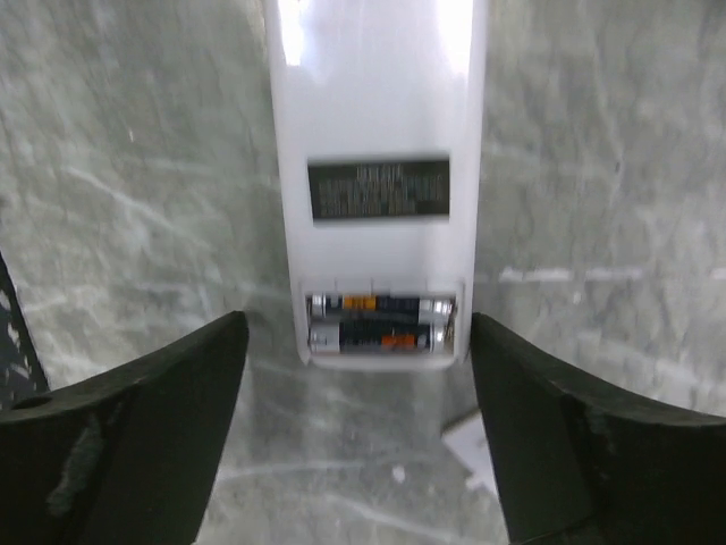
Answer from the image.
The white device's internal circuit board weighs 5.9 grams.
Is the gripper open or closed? The gripper is open.
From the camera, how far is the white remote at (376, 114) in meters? 0.11 meters
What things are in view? White device, two batteries, gripper fingers, small white piece, dark object at the left edge, grey surface
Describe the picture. A white device with two batteries in its exposed compartment lies on a scuffed grey surface between two dark gripper fingers.
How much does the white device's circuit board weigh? The circuit board weighs 5.9 grams.
